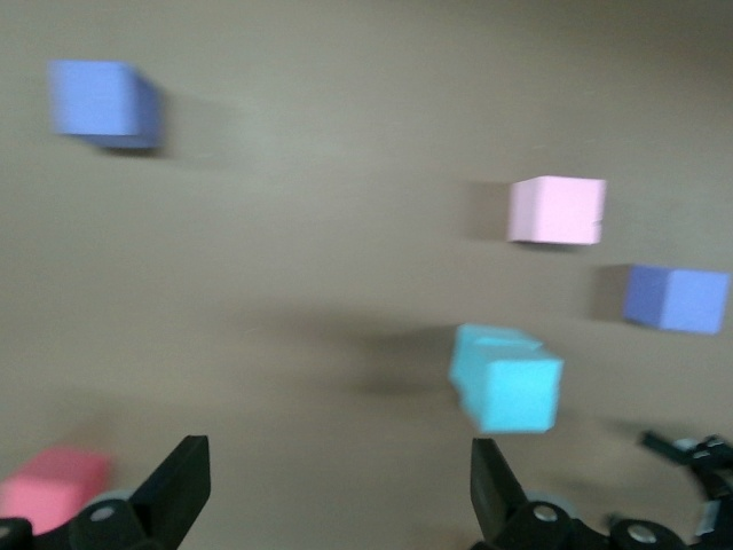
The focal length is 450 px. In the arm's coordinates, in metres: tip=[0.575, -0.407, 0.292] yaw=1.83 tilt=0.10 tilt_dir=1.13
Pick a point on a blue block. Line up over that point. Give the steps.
Blue block: pixel (668, 298)
Spot straight below the gripper: (338, 296)
Error right in the image ≈ 0.316 m
Error up in the image ≈ -0.001 m
Image right, in the arm's axes = (cos(yaw), sin(yaw)) = (cos(1.83), sin(1.83)) = (-0.256, 0.967)
Image up, in the arm's axes = (-sin(yaw), cos(yaw)) = (-0.967, -0.256)
Move = error right × image right + error up × image up = 0.316 × (-0.256, 0.967) + (-0.001) × (-0.967, -0.256) = (-0.080, 0.306) m
Goal = tip + move = (0.575, -0.407) + (-0.080, 0.306) = (0.495, -0.101) m
Distance to move = √((-0.080)² + 0.306²) = 0.316 m
Already lined up (within 0.02 m)? 0.316 ≥ 0.02, so no
